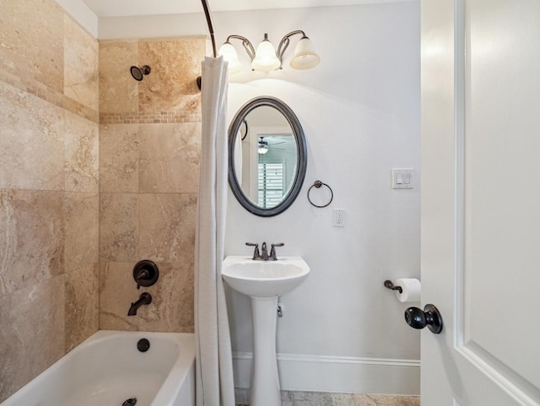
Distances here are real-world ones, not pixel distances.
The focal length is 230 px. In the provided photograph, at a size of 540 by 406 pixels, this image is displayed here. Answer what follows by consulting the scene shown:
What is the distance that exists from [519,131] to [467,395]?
0.50 metres

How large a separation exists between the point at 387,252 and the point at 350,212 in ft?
1.13

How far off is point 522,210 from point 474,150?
15cm

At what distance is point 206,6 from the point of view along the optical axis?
43.9 inches

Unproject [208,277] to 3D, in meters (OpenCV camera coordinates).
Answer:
(-0.32, 0.38, 1.16)

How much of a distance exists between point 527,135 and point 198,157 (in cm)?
140

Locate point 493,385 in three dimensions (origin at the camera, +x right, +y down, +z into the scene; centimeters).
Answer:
(38, 31, 41)

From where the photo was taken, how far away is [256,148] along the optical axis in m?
1.54

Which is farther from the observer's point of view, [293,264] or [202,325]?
[293,264]

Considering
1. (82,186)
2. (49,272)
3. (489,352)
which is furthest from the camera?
(82,186)

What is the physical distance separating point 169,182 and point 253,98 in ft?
2.55

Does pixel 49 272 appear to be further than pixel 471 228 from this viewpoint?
Yes

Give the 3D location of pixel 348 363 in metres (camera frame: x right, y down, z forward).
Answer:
(0.49, 1.02, 1.51)

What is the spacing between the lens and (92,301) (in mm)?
1401

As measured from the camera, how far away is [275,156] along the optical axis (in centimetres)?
153

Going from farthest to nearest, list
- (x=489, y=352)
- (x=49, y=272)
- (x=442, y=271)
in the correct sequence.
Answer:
(x=49, y=272), (x=442, y=271), (x=489, y=352)

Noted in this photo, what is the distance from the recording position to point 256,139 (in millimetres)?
1542

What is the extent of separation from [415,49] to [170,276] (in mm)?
2116

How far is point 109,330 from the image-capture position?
4.80 ft

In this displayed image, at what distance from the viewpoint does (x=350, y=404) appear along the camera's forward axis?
1420mm

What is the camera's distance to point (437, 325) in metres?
0.56

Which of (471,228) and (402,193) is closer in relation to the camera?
(471,228)

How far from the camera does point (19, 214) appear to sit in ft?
3.23
